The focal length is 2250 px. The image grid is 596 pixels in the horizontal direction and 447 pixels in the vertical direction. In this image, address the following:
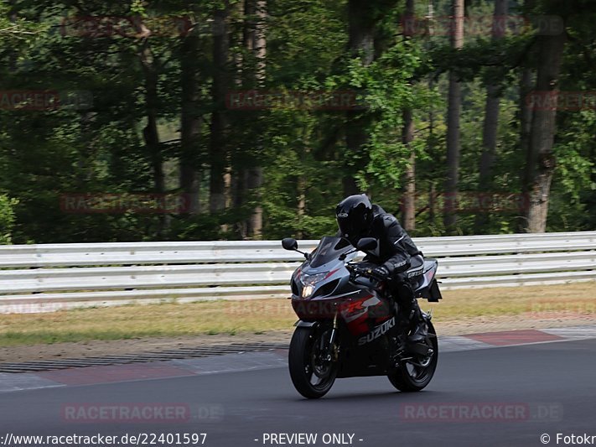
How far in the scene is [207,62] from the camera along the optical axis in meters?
59.8

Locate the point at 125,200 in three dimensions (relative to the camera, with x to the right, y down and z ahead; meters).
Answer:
(-4.52, -0.59, 58.87)

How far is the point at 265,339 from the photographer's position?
97.7 ft

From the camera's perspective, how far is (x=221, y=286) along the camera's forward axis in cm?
3904

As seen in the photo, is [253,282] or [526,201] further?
[526,201]

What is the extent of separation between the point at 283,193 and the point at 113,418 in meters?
51.4

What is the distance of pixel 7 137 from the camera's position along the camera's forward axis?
5907cm

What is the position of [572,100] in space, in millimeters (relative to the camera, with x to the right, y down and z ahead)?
(8267, -3717, 67837)

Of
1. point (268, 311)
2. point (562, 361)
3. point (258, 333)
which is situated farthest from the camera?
point (268, 311)

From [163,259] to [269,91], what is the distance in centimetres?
2016

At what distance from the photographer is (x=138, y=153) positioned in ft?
198

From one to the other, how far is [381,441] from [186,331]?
54.7 ft

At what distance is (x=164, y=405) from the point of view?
1851cm

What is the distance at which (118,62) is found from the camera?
6021 cm

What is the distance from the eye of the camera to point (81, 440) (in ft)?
49.2

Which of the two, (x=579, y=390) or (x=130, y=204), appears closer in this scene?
(x=579, y=390)

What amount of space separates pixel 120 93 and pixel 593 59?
1504 cm

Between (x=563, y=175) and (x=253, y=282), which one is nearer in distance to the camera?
(x=253, y=282)

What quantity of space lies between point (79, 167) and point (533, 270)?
17.5m

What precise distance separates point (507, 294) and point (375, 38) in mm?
29999

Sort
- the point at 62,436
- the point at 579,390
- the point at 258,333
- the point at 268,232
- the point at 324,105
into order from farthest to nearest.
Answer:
the point at 268,232 → the point at 324,105 → the point at 258,333 → the point at 579,390 → the point at 62,436

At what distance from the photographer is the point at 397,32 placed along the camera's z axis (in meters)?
76.7

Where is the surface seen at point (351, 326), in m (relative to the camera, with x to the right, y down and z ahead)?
(0.45, 0.87, 18.94)
